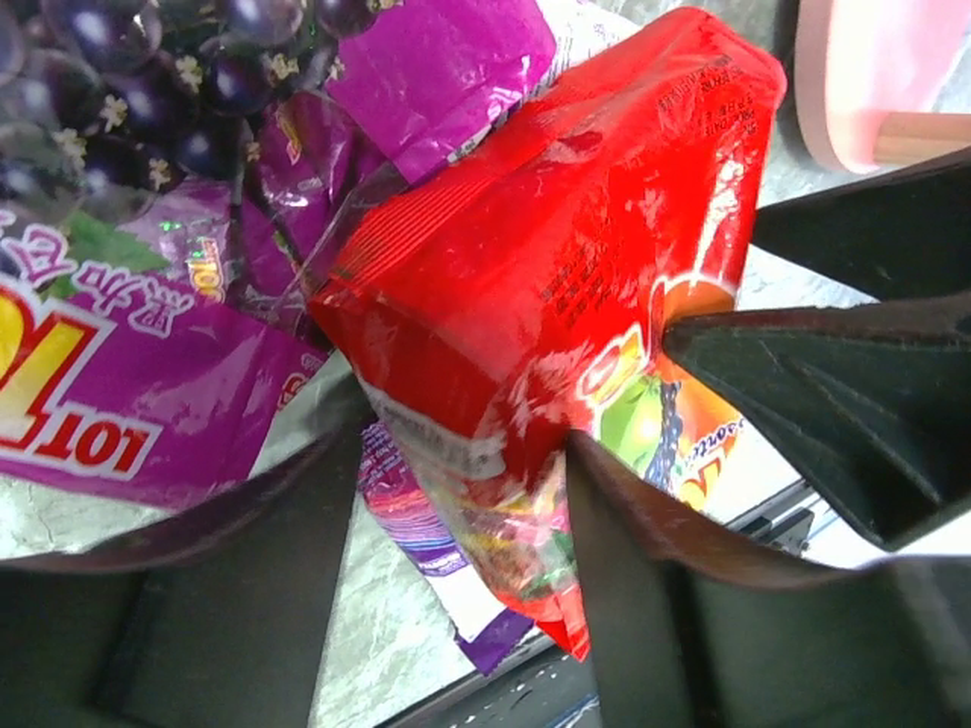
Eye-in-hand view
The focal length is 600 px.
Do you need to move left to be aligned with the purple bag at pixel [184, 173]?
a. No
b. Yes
b.
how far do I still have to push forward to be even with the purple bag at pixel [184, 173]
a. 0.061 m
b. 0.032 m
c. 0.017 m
c.
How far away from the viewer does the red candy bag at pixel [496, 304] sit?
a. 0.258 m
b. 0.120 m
b.
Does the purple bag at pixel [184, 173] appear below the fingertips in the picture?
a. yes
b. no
b.
